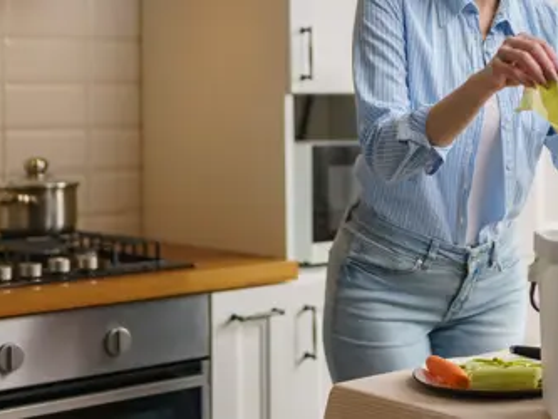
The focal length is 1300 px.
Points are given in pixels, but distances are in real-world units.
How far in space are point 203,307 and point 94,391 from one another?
0.91 ft

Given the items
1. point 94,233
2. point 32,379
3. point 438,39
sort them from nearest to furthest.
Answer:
1. point 438,39
2. point 32,379
3. point 94,233

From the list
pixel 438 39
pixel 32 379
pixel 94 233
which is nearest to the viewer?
pixel 438 39

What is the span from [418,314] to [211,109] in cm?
110

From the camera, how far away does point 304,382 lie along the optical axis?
2.73 metres

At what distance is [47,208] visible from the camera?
2.76m

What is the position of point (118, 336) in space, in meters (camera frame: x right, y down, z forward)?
(-0.30, 0.23, 2.43)

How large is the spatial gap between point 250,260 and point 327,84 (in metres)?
0.40

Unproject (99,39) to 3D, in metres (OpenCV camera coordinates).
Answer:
(-0.42, -0.40, 3.07)

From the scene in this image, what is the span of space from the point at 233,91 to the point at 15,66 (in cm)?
50

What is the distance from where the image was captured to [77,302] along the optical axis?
237 centimetres

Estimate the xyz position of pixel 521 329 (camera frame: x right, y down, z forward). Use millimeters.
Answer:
(401, 198, 2125)

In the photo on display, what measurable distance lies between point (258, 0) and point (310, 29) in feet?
0.46

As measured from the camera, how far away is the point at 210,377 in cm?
260

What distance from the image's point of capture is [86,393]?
242cm

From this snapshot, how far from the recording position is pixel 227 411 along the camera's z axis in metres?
2.62

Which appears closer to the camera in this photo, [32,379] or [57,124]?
[32,379]

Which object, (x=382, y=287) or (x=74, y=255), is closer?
(x=382, y=287)

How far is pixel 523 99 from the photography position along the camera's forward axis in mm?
1578

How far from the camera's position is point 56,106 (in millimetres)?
3006

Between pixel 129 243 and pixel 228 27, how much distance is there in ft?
1.71

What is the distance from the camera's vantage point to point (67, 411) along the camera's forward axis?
2374 millimetres

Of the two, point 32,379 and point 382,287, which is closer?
point 382,287
